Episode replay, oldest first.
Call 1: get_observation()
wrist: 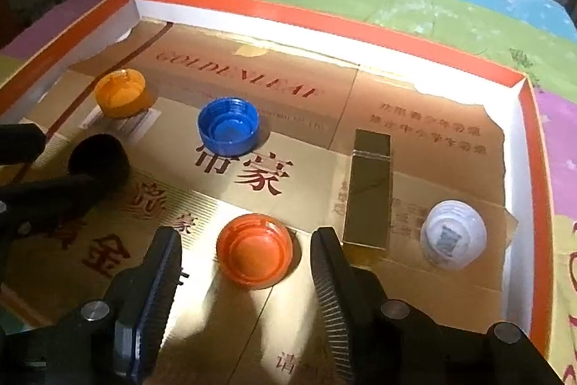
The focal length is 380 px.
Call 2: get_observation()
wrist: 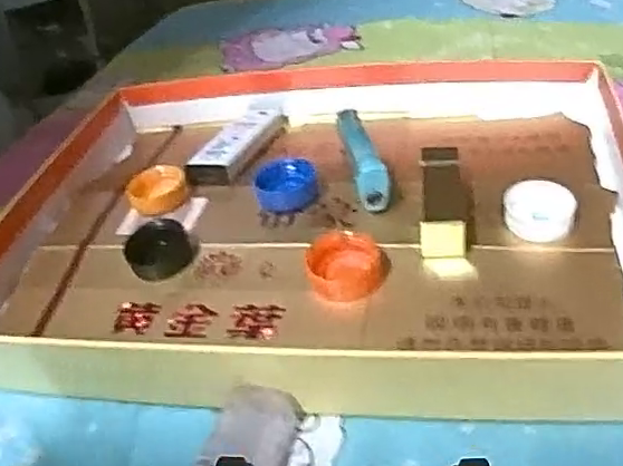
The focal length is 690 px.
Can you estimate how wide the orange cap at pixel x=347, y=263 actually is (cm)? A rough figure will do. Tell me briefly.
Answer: Around 4 centimeters across.
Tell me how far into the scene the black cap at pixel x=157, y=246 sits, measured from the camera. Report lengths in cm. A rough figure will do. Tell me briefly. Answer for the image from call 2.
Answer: Around 30 centimeters.
